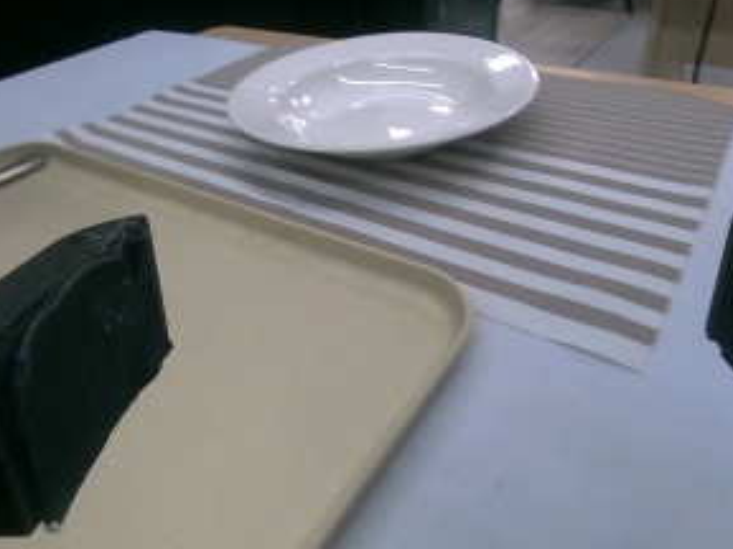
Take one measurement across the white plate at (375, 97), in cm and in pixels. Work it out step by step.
True size ~ 20.5 cm
Edges: (232, 95), (533, 95)
Size in the image = 533 - 232 = 301 px
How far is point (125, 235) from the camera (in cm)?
8.0
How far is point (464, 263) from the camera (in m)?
0.274
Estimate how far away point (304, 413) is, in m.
0.206
